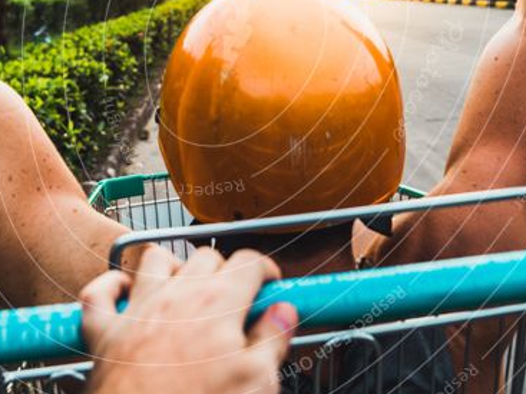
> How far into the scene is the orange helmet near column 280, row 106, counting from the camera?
approx. 950 mm
